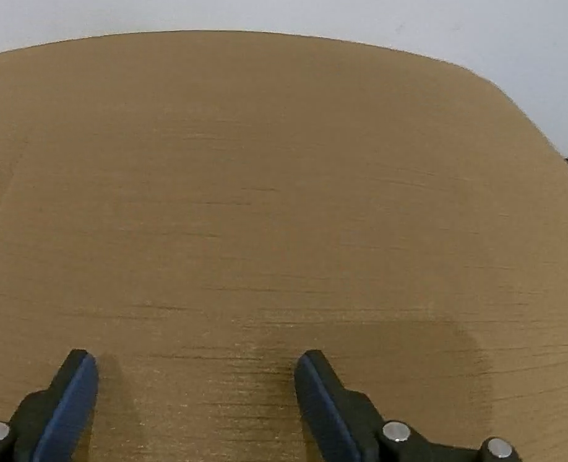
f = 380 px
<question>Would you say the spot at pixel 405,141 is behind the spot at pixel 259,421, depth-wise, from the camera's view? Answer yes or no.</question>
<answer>Yes.</answer>
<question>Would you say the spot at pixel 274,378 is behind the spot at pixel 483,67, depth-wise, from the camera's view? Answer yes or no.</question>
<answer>No.</answer>
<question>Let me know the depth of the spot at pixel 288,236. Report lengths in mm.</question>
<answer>169 mm.</answer>
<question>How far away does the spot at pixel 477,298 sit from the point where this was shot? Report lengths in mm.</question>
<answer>162 mm.</answer>
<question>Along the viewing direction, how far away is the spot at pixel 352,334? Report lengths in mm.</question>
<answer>141 mm.</answer>
